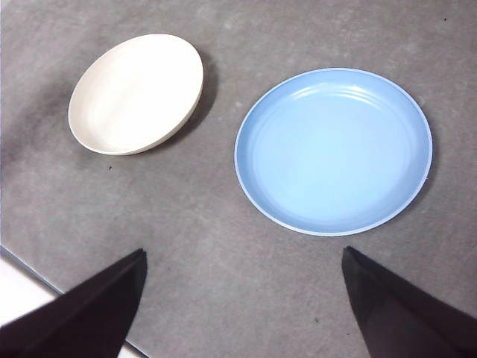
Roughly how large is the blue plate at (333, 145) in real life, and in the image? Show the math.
Real span ≈ 19.7 cm
Edge pixels: (235, 152), (431, 152)
Span in the image = 431 − 235 = 196 px
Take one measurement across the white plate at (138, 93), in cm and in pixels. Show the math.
Real span ≈ 19.4 cm
Edge pixels: (74, 136), (198, 54)
Span in the image = √((198 − 74)² + (136 − 54)²) = 149 px
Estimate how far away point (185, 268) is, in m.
0.36
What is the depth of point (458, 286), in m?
0.29
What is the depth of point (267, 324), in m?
0.32
